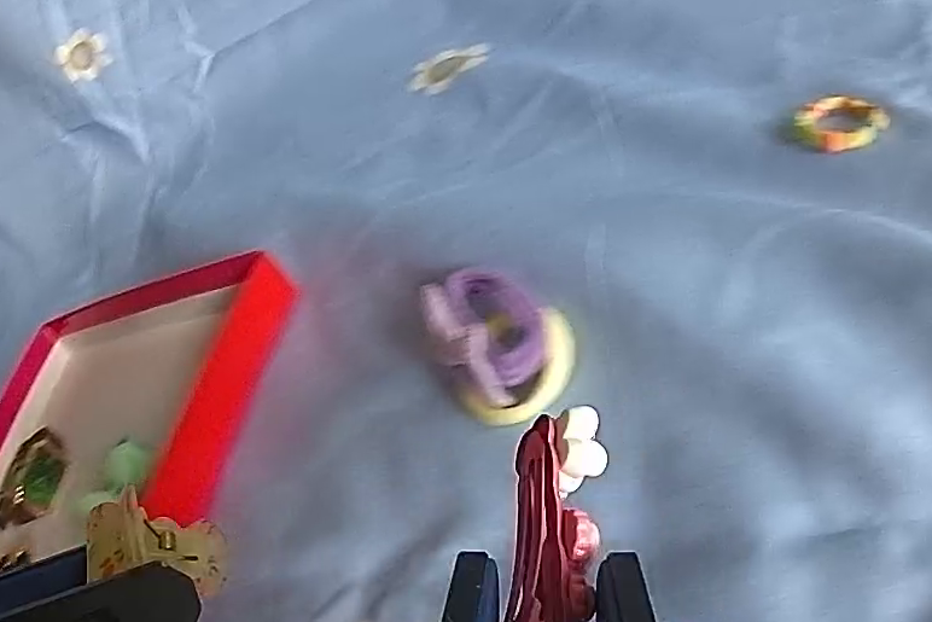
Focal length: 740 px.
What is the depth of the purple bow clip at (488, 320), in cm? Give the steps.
Real size ~ 3.2 cm
Edge pixels: (449, 367), (520, 285)
Size in the image = sqrt((520 - 449)**2 + (367 - 285)**2) = 108 px
Distance = focal length * real size / size in the image = 740 * 3.2 / 108 = 21.9 cm
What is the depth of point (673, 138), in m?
0.252
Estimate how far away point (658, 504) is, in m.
0.180
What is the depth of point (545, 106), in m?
0.297
